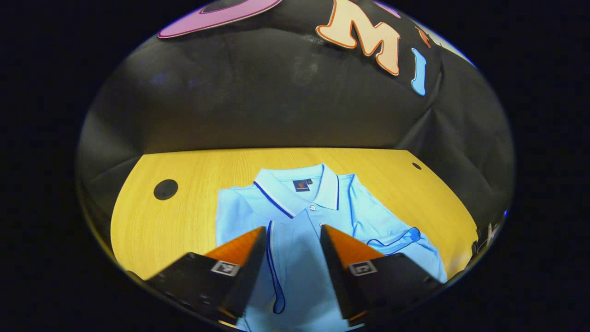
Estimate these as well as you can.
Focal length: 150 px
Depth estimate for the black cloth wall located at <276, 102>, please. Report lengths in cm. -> Roughly 26.2 centimetres.
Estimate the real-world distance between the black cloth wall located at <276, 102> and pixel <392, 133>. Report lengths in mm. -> About 432 millimetres apart.
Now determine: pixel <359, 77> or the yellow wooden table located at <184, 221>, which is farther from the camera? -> That would be pixel <359, 77>.
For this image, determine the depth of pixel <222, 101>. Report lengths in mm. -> It's roughly 224 millimetres from the lens.
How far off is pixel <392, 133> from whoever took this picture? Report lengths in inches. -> 17.4 inches from the camera.
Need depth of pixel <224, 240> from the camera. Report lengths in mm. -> Somewhere near 144 millimetres.
